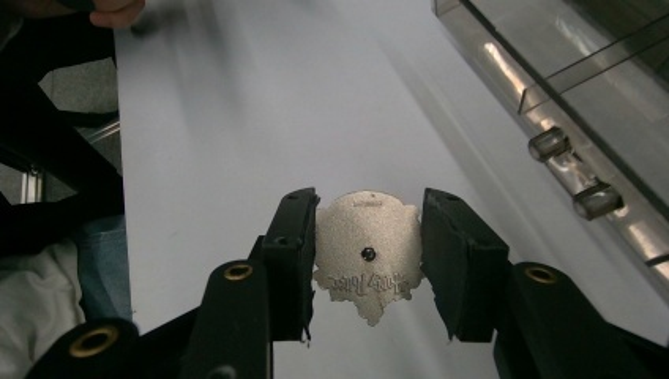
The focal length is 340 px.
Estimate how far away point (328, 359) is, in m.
0.156
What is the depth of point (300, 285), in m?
0.070
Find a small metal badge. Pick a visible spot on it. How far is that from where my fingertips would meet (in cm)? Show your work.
Where the fingertips would meet: at (360, 215), depth ≈ 11.2 cm
Small metal badge: at (368, 226), depth ≈ 9.2 cm
Forward = object depth − fingertip depth = 9.2 − 11.2 = -2.0 cm
Right of the fingertips ≈ 0.0 cm
Down from the fingertips ≈ 0.1 cm
Total distance = √(forward² + right² + down²) = √((-2.0)² + 0.0² + 0.1²) = 2.0 cm
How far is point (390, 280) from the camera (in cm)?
8.8
